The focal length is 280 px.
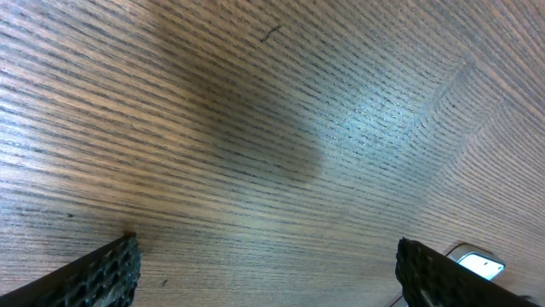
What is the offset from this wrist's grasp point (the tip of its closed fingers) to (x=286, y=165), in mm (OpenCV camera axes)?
(6, -30, 6)

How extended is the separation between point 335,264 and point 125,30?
5.52 inches

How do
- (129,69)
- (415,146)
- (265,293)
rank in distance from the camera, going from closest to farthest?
1. (129,69)
2. (415,146)
3. (265,293)

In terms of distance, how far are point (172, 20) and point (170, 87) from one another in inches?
0.66

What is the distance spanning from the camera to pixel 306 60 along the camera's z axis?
0.272 ft

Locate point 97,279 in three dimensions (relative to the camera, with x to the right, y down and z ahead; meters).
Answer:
(-0.047, 0.034, 0.074)

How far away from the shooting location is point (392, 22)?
85 mm

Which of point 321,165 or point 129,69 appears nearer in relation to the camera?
point 129,69

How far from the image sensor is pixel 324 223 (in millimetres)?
126

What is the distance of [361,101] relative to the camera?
0.319 feet

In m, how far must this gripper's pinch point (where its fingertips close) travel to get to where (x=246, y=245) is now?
0.025

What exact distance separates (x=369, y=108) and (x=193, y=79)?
6.2cm

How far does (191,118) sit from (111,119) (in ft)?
0.068

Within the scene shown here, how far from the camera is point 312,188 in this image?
112 millimetres

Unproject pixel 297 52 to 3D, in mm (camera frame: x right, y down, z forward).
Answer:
(7, -30, 80)

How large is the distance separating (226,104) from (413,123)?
7.7cm

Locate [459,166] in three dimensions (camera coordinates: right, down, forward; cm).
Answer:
(9.4, 0.6, 13.8)

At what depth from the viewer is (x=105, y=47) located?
65mm

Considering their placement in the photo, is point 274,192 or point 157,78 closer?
point 157,78

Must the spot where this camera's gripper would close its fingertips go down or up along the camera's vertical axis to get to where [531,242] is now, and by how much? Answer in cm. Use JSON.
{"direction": "down", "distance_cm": 4.1}

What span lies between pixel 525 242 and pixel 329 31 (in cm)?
26.6

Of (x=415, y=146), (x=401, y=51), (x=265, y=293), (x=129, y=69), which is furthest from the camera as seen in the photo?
(x=265, y=293)

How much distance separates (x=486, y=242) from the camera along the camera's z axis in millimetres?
201

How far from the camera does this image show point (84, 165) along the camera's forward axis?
78 mm

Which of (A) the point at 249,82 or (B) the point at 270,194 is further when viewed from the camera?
(B) the point at 270,194

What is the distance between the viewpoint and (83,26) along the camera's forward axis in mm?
61

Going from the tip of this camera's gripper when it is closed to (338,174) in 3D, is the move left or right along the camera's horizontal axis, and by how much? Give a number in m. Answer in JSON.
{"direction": "right", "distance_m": 0.028}
